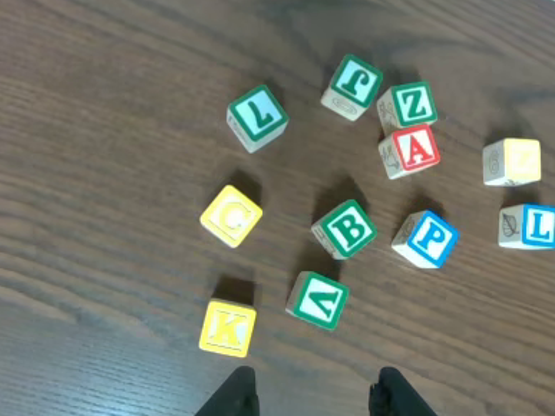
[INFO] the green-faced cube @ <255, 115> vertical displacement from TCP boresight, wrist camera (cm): 0.5 up
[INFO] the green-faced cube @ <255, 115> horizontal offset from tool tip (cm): 3.7 left
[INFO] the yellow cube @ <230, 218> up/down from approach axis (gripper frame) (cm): 5.3 down
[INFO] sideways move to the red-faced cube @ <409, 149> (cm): 6.8 right
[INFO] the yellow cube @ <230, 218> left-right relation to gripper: left
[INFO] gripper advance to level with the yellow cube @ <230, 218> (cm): 19.8
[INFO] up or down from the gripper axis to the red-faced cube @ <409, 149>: down
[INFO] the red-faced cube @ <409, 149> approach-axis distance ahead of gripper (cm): 24.6
